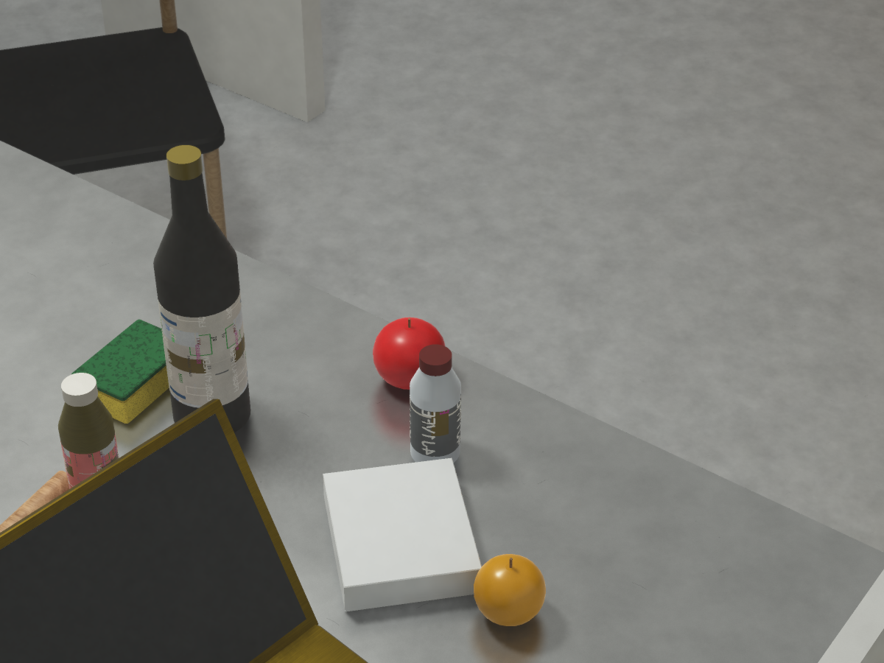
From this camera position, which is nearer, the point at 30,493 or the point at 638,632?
the point at 638,632

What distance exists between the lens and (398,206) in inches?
138.51

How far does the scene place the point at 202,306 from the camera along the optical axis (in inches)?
59.68

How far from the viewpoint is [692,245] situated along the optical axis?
11.206 feet

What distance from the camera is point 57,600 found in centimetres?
126.7

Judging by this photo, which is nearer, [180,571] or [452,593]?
[180,571]

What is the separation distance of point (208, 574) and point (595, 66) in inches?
110.29

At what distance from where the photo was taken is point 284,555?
140.1 centimetres

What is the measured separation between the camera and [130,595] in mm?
1307

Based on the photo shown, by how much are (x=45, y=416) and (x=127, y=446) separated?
9.6 cm

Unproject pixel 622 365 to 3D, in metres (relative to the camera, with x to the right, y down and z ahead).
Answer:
(0.337, 0.062, 3.122)

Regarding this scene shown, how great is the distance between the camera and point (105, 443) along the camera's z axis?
1475 mm

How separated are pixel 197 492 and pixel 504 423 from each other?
1.285ft

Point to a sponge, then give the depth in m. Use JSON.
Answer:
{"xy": [130, 370], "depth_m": 1.639}

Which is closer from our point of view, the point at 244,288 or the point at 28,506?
the point at 28,506

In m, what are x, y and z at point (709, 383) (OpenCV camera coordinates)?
(0.491, 0.095, 3.082)

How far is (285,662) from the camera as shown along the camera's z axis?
1389mm

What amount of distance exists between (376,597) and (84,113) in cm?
170.7
